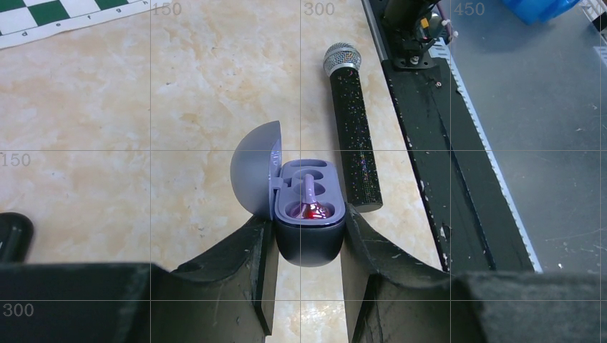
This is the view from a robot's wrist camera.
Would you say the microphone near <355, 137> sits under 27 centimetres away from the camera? No.
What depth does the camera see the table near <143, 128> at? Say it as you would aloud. Thirty-five centimetres.
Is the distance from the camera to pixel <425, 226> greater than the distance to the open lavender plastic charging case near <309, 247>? Yes.
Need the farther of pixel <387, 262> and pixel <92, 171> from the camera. Pixel <92, 171>.
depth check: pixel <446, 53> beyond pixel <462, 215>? Yes.
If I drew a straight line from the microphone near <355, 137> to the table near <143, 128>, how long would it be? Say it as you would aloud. Twenty-five centimetres.
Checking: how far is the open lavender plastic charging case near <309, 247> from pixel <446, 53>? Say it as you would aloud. Fifty-one centimetres.
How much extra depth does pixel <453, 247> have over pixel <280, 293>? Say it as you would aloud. Six centimetres.
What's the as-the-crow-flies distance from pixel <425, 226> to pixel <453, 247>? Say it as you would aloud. Four centimetres.
